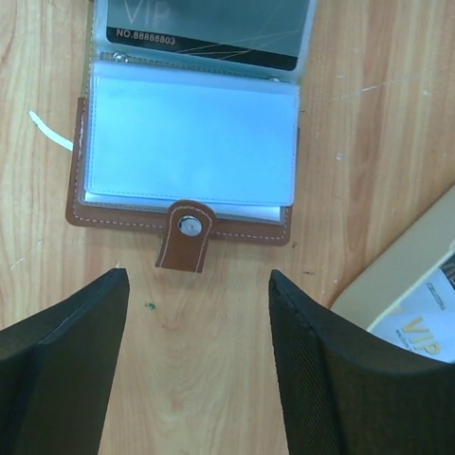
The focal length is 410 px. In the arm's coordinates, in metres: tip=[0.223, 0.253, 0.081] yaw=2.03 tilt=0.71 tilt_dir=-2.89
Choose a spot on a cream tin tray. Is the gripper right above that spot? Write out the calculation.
Cream tin tray: at (419, 256)
Spot straight below the gripper: (185, 257)
Gap right in the image ~ 0.114 m
Gap up in the image ~ -0.004 m
Image right, in the arm's axes = (cos(yaw), sin(yaw)) = (cos(2.03), sin(2.03)) = (-0.443, 0.896)
Image up, in the arm's axes = (-sin(yaw), cos(yaw)) = (-0.896, -0.443)
Move = gap right * image right + gap up * image up = 0.114 * (-0.443, 0.896) + (-0.004) * (-0.896, -0.443) = (-0.047, 0.104) m
Goal = tip + move = (0.223, 0.253) + (-0.047, 0.104) = (0.176, 0.357) m
Length of the move = sqrt((-0.047)**2 + 0.104**2) = 0.114 m
Lined up (within 0.02 m)? 0.114 >= 0.02, so no
